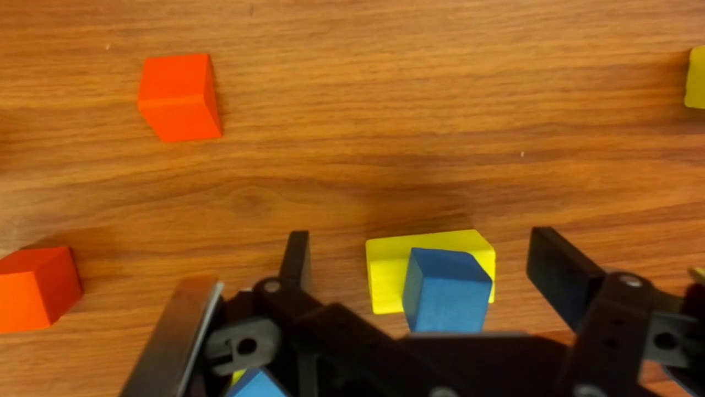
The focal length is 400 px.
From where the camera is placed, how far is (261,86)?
7.51 inches

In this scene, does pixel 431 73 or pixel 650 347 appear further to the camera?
pixel 431 73

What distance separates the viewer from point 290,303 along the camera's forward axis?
105 mm

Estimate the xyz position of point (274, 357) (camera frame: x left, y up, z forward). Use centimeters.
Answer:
(2.3, -4.4, 11.5)

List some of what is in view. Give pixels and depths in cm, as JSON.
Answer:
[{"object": "blue cube", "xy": [449, 295], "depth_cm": 15.9}, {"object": "yellow block", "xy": [387, 270], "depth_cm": 18.9}]

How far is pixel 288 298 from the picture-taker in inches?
4.24

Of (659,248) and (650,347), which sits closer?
(650,347)

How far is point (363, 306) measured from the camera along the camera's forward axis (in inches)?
8.93

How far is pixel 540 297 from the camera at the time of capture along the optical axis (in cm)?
22.8

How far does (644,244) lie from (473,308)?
128 mm

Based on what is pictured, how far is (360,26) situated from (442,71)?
0.044m

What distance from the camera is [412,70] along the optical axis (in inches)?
7.51

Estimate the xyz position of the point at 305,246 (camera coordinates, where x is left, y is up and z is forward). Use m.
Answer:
(0.016, -0.016, 0.138)

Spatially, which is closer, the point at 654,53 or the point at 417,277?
the point at 417,277

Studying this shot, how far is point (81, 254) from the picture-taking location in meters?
0.211

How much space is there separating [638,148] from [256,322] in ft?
0.670

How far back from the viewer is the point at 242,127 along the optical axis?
0.196 meters

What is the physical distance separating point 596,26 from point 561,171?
69mm
